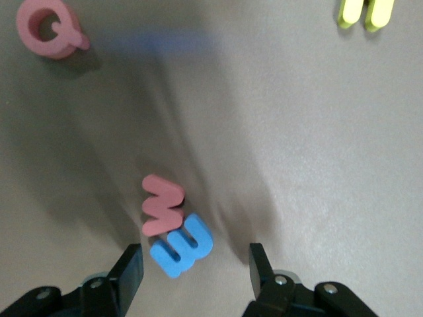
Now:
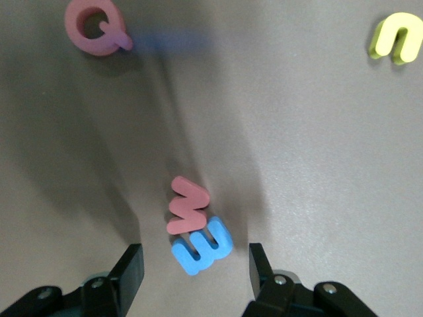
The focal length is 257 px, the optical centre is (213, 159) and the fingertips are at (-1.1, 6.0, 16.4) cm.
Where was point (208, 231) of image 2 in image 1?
[185, 230]
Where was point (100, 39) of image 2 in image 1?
[54, 41]
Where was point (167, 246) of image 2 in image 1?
[148, 248]
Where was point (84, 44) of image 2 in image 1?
[38, 48]
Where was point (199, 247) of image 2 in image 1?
[178, 247]
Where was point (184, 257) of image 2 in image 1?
[164, 259]
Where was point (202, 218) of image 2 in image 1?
[178, 216]
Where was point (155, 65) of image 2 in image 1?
[117, 61]
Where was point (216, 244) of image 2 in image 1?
[195, 243]
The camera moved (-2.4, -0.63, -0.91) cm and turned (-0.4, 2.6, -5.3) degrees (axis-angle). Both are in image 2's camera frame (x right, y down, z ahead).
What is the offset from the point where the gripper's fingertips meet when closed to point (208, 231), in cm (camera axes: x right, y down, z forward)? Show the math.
Same point in image 1: (185, 230)
Lens distortion: small
Without the rotation = (185, 230) rotated by (0.4, -2.6, 5.3) degrees = (167, 225)
Shift in x = 167 - 208 = -41 px
Pixels from centre = 167 - 213 = -46 px
Depth = (focal length · move right - pixels from centre · move ahead) / shift = (257 · (-2.4) - (-46) · (-0.91)) / (-41) = (-616.8 - 41.86) / (-41) = -658.66 / (-41) = 16.1 cm
Right of the camera = (x - centre x) · depth / focal length = (208 - 213) · 16.1 / 257 = -0.3 cm
Down from the camera = (y - centre y) · depth / focal length = (231 - 159) · 16.1 / 257 = 4.5 cm
From the fingertips = (right, down, depth) - fingertips = (-0.3, 4.5, 16.1) - (-1.1, 6.0, 16.4) = (0.8, -1.5, -0.3) cm
If I closed now, would that point be between the fingertips? maybe
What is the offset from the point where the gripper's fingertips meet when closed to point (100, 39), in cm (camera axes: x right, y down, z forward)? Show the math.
Same point in image 1: (54, 41)
Lens distortion: small
Without the rotation = (54, 41) rotated by (0.4, -2.6, 5.3) degrees = (49, 20)
Shift in x = 49 - 100 = -51 px
Pixels from centre = 49 - 213 = -164 px
Depth = (focal length · move right - pixels from centre · move ahead) / shift = (257 · (-2.4) - (-164) · (-0.91)) / (-51) = (-616.8 - 149.24) / (-51) = -766.04 / (-51) = 15.0 cm
Right of the camera = (x - centre x) · depth / focal length = (100 - 213) · 15.0 / 257 = -6.6 cm
Down from the camera = (y - centre y) · depth / focal length = (39 - 159) · 15.0 / 257 = -7.0 cm
From the fingertips = (right, down, depth) - fingertips = (-6.6, -7.0, 15.0) - (-1.1, 6.0, 16.4) = (-5.5, -13.0, -1.4) cm
If I closed now, would that point be between the fingertips? no
